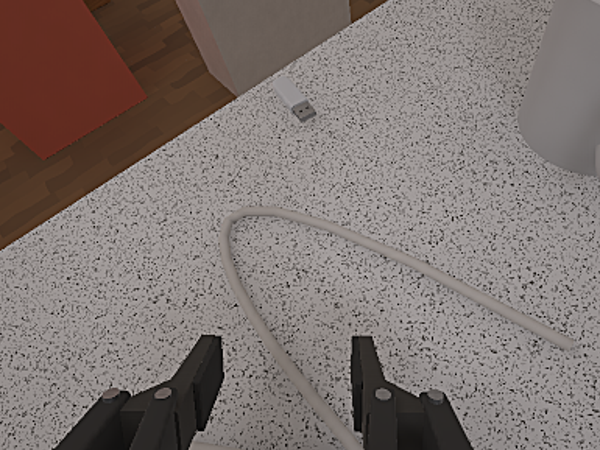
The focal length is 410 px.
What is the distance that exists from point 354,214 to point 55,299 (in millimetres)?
177

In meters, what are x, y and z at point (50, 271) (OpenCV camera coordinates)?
(-0.147, 0.027, 0.260)

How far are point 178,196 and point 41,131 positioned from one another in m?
1.44

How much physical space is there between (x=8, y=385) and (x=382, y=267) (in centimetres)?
20.1

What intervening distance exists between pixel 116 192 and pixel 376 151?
17.3 cm

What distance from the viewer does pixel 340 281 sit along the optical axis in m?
0.22

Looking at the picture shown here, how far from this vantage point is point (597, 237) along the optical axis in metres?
0.20

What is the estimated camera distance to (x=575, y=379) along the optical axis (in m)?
0.17

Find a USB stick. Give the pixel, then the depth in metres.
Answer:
(293, 98), 0.282 metres

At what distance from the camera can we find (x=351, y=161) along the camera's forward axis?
25.6 cm

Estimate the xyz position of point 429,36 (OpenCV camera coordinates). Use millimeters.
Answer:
(99, -144, 301)

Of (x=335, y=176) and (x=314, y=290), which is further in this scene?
(x=335, y=176)

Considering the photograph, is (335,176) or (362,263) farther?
(335,176)

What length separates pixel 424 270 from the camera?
206 mm

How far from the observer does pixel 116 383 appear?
0.712 ft

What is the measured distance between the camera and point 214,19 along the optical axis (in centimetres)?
121.0

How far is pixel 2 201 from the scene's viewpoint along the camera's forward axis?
1447 millimetres
